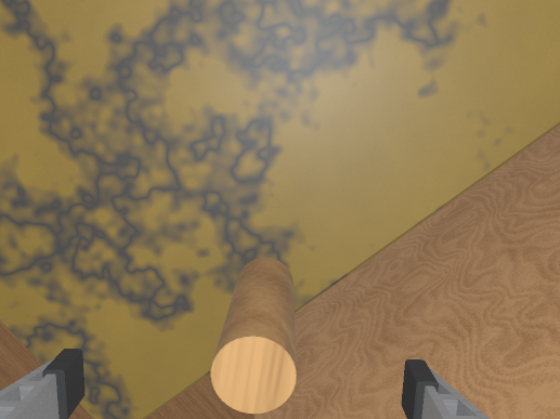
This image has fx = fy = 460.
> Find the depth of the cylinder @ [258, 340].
I'd estimate 15.6cm.
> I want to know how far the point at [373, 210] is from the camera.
Depth: 23.5cm.
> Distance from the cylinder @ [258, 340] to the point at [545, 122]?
The distance is about 17.4cm.
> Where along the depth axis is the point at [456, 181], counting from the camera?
Maybe 23.2cm.
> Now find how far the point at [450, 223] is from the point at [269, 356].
Close to 42.0cm.
